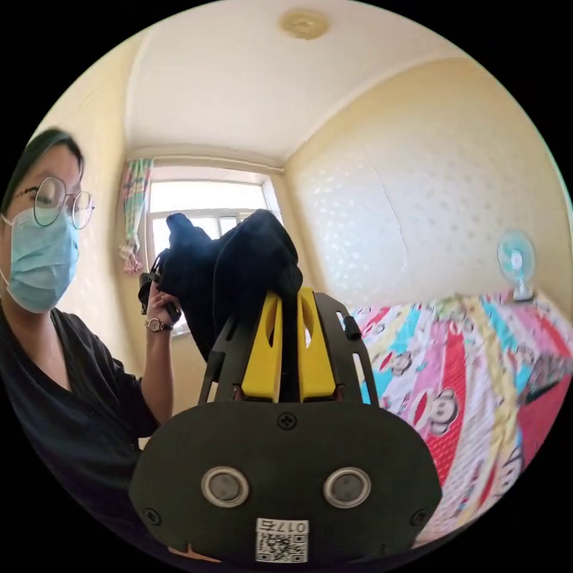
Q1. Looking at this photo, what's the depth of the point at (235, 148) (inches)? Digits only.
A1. 63.8

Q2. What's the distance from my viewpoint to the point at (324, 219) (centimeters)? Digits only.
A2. 183.5

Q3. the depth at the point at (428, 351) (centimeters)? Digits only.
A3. 58.5

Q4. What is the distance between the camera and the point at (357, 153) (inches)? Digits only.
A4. 50.7

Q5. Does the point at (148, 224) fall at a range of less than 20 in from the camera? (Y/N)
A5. N

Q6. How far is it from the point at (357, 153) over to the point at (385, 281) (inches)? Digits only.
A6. 53.3

